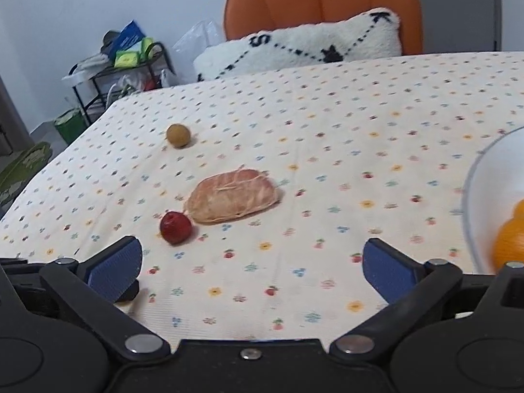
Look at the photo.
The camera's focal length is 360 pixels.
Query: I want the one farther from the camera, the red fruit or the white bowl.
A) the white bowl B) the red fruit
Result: B)
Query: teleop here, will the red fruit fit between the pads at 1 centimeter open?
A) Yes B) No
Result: B)
